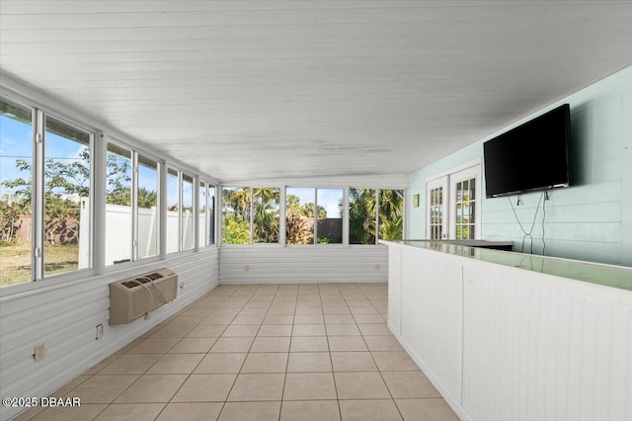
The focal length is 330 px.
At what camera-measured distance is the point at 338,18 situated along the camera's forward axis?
69.1 inches

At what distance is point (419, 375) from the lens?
10.0 feet

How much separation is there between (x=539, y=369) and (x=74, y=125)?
4.04m

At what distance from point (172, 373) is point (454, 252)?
9.05 ft

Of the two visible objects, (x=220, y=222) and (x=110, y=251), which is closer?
(x=110, y=251)

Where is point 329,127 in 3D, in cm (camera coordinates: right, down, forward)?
(15, -92, 372)

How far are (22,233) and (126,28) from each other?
1.89m

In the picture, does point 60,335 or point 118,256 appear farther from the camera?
point 118,256

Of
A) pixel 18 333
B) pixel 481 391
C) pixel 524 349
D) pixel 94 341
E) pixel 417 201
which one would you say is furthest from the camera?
pixel 417 201

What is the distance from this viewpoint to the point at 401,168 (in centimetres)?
678

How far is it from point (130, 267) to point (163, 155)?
1776 millimetres

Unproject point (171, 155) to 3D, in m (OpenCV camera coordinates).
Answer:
(-2.20, -0.83, 5.09)

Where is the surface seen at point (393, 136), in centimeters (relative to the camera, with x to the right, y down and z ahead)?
(98, -93, 422)

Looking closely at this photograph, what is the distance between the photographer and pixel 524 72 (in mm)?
2414

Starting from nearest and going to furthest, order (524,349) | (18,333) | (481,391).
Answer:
(524,349), (481,391), (18,333)

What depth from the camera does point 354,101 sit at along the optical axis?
9.67ft

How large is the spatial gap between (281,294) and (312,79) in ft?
16.3

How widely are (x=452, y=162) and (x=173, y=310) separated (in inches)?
194

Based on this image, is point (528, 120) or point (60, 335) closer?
point (60, 335)

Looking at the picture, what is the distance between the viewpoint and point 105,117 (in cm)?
328

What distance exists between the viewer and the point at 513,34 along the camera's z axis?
190cm

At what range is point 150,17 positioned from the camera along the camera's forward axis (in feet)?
5.69

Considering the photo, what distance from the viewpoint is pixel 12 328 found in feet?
7.85
